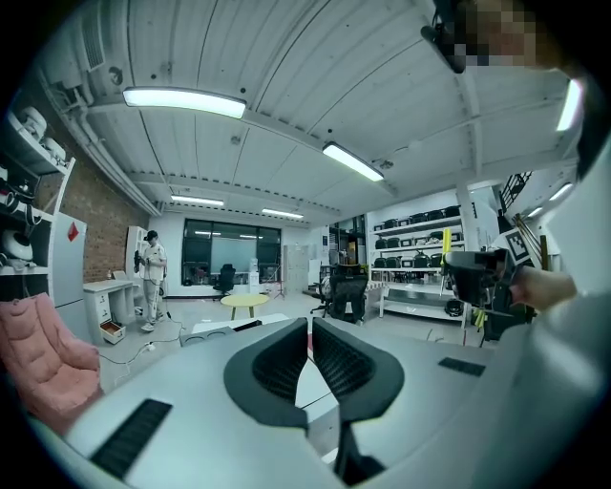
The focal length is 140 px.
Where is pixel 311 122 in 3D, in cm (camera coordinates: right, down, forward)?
(4.2, -162.6, 154.4)

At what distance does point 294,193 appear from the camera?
3.601 meters

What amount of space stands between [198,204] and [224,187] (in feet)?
6.683

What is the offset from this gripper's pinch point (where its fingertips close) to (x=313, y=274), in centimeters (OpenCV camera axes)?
(20.6, 110.3, 582.4)

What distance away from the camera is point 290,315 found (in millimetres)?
3108

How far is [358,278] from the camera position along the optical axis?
1.917 meters

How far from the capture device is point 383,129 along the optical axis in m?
1.527

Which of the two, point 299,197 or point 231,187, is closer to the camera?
point 231,187

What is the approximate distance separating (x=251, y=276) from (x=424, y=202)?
295.18 inches

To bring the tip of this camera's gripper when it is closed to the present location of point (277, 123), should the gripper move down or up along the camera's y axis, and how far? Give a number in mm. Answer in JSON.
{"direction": "up", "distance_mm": 1594}

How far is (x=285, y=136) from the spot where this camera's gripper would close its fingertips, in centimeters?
198.5

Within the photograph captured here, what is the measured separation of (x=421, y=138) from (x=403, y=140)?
286mm

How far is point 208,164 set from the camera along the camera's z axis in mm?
2180

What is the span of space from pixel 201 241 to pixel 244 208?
6.278 ft

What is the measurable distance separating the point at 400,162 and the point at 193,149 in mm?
3598

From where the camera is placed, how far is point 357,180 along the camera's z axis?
9.520 ft

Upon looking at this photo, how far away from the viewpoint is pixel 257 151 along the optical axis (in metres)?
2.041

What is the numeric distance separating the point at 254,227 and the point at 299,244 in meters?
1.926

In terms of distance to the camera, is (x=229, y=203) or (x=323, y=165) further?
(x=229, y=203)

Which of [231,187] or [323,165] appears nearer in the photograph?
[323,165]

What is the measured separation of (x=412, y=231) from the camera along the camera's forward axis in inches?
118.31

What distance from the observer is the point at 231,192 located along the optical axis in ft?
9.706

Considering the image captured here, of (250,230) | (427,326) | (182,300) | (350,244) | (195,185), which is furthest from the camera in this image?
(350,244)

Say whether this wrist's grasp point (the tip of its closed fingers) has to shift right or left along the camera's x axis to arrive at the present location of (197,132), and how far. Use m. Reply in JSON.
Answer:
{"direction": "left", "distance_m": 1.591}

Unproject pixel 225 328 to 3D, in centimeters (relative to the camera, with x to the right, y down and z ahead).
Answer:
(-42.5, 41.8, 62.6)

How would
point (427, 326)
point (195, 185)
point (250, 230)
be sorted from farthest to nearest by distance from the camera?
point (250, 230) > point (195, 185) > point (427, 326)

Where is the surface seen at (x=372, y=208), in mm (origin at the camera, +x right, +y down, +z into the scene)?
(1867, -1112, 3918)
